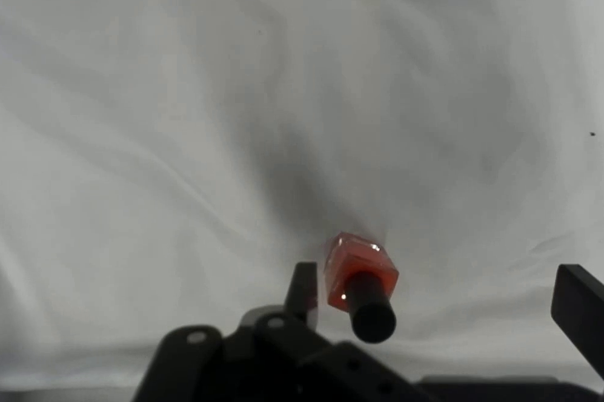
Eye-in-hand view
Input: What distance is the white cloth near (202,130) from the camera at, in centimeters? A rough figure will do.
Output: Around 22 centimeters
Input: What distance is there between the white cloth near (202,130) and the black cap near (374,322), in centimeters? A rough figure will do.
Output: Around 13 centimeters
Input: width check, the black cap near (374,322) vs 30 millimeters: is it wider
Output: No
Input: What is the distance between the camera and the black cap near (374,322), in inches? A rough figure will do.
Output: Around 7 inches
